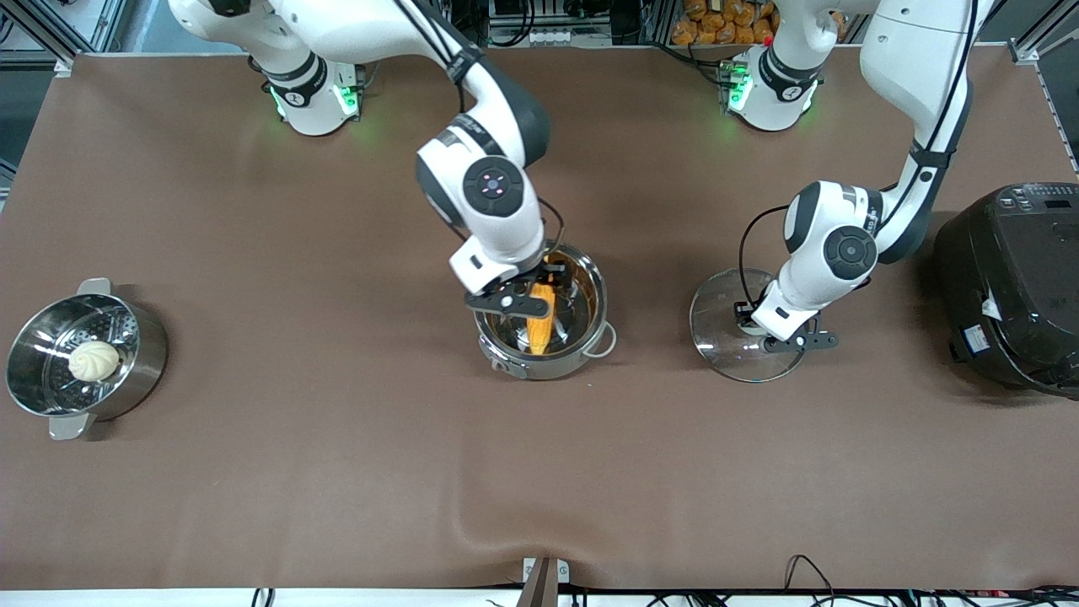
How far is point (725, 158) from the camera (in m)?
1.24
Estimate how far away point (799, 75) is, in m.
1.11
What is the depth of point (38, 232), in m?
1.21
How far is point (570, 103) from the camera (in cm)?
128.4
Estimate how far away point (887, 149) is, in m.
1.24
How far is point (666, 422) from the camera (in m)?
1.04
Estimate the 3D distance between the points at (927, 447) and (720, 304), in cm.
44.4
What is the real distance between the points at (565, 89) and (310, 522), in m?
1.05
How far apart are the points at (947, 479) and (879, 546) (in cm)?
18.0
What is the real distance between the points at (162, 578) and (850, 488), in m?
1.22
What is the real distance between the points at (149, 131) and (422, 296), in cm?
78.5
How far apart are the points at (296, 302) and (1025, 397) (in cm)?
142.8
